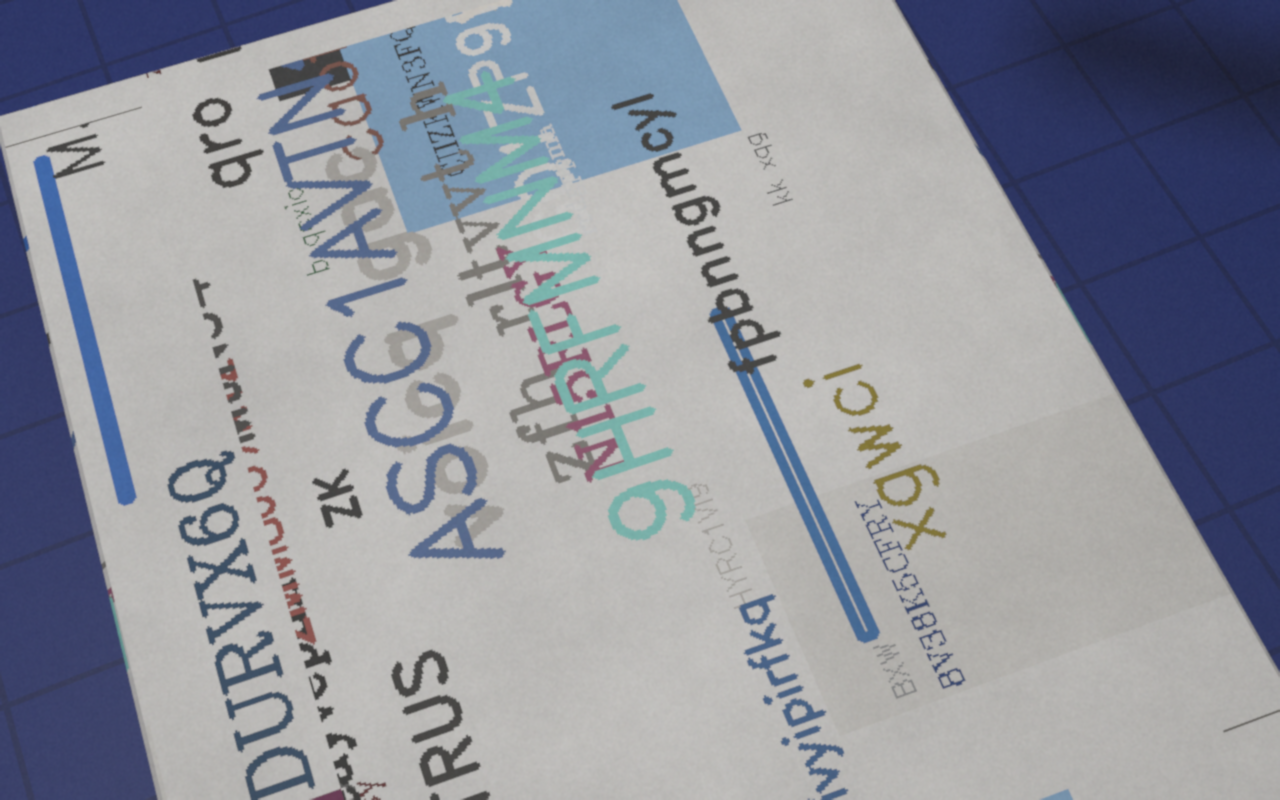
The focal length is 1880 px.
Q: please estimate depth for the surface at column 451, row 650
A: 28.3 centimetres
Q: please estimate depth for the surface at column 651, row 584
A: 28.7 centimetres
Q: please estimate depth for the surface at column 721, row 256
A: 31.7 centimetres
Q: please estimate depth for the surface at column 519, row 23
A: 34.4 centimetres
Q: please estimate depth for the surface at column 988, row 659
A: 28.0 centimetres
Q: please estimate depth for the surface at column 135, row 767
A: 32.0 centimetres
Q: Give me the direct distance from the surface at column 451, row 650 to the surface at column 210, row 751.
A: 3.8 centimetres
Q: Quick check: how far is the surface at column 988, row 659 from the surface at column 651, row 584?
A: 5.2 centimetres
